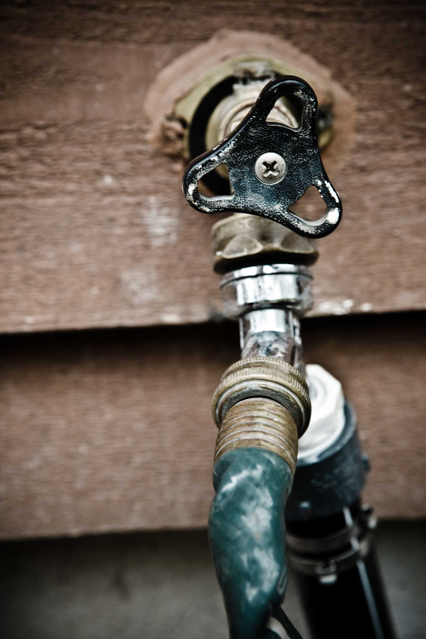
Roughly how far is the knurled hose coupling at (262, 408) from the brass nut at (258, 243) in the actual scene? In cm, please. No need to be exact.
7 cm

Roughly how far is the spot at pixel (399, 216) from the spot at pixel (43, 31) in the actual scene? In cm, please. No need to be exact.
18 cm

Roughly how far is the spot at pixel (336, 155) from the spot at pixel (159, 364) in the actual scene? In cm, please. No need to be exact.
13 cm

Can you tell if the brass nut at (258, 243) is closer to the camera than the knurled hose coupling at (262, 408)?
no

